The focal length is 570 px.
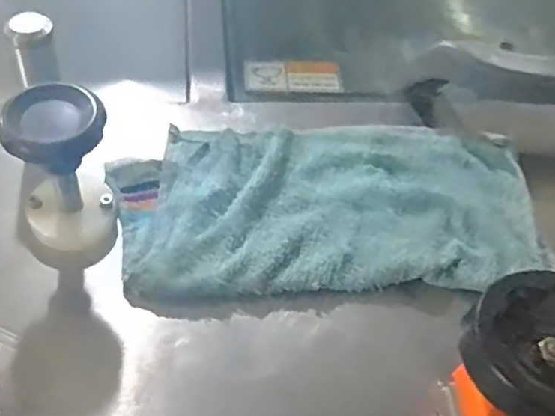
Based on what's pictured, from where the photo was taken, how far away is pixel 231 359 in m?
0.42

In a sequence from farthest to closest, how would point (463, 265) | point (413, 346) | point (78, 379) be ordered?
point (463, 265) > point (413, 346) > point (78, 379)

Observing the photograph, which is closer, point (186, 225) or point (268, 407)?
point (268, 407)

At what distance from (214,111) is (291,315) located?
0.818 feet

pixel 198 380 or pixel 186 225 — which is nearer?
pixel 198 380

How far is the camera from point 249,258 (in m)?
0.45

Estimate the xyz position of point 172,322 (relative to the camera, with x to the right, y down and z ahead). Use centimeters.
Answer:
(-7.9, 8.6, 41.5)

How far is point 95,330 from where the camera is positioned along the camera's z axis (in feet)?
1.31

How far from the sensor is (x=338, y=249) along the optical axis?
464mm

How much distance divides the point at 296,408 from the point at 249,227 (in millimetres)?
148

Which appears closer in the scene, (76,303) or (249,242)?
(76,303)

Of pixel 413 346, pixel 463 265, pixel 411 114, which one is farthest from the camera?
pixel 411 114

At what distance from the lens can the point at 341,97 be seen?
629 millimetres

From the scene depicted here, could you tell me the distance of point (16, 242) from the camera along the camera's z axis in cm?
43.6

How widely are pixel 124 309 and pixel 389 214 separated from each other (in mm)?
231

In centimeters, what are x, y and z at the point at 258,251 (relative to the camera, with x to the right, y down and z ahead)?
(-1.6, 3.5, 45.3)

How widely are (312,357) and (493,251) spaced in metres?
0.17

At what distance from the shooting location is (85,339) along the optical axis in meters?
0.39

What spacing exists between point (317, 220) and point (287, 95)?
0.612ft

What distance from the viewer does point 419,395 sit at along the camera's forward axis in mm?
410

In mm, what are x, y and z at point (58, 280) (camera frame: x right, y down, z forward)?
(-170, 55, 418)

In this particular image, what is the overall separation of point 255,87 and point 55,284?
31.2 cm

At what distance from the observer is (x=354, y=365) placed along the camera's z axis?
1.393 feet
